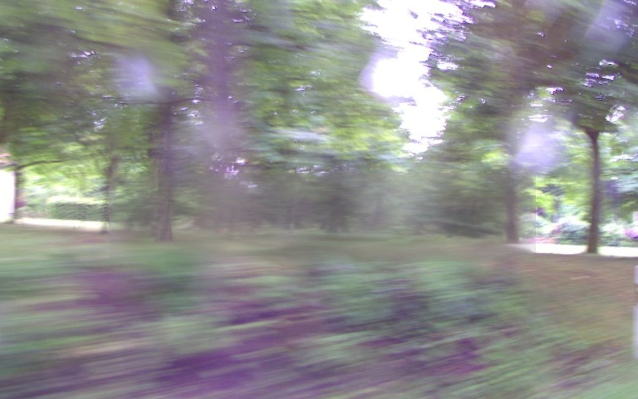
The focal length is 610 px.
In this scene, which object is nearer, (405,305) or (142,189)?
(142,189)

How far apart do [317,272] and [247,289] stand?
1.22m

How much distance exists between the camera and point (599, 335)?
7.60 metres

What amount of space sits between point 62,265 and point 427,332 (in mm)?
3946

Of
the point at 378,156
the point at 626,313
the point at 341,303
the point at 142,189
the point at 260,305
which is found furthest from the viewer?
the point at 378,156

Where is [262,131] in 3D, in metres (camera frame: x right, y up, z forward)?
(-2.92, 3.35, 31.42)

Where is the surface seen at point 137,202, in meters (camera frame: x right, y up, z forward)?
(-1.46, -0.02, 4.84)

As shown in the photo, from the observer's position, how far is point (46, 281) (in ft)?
17.1

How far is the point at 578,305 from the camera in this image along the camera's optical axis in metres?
8.41

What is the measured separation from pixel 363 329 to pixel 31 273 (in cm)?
337

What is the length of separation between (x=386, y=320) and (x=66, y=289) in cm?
343

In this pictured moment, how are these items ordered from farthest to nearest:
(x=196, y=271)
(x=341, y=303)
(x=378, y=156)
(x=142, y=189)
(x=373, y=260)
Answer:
(x=378, y=156)
(x=373, y=260)
(x=341, y=303)
(x=196, y=271)
(x=142, y=189)

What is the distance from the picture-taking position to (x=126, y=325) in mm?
4860

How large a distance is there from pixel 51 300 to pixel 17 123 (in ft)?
63.0

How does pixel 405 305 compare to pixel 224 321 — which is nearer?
pixel 224 321

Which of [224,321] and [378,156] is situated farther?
[378,156]

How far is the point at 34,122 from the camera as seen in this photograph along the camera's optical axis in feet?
88.0

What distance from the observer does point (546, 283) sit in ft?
30.3

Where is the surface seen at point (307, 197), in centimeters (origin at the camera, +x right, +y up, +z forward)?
(-67, 11, 3485)

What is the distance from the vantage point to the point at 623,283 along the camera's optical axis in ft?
31.8

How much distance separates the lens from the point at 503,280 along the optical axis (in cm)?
765

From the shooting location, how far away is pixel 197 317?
17.1ft

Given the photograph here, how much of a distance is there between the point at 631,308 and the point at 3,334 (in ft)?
26.3
